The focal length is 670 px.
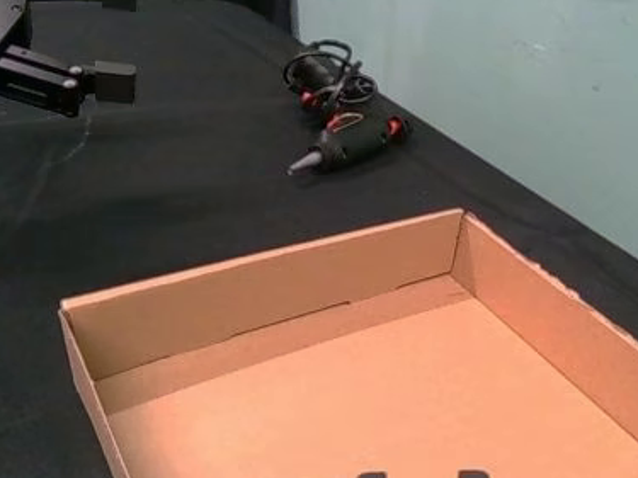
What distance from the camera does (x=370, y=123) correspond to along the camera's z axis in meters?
0.489

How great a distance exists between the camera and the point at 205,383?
28.8cm

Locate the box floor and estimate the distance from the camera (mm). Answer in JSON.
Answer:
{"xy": [511, 410], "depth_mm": 288}

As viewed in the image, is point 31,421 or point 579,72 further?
point 579,72

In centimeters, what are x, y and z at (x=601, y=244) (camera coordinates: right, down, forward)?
(18.1, 0.3, 41.6)

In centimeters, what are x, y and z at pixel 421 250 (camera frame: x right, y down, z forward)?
(5.4, 0.6, 35.1)

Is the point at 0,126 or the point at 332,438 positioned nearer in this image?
the point at 332,438

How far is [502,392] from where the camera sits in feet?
0.976

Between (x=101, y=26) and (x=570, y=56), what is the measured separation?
1.676ft

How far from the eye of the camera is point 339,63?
0.534 metres

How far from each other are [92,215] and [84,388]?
6.47 inches

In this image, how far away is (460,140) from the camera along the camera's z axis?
0.961m

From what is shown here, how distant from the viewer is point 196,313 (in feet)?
0.970

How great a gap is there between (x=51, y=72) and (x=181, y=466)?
0.189 meters

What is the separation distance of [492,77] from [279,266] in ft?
2.174

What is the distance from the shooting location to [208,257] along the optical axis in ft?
1.213

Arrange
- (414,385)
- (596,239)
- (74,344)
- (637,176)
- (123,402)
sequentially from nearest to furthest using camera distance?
(74,344) → (123,402) → (414,385) → (596,239) → (637,176)

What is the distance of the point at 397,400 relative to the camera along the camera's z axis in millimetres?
289
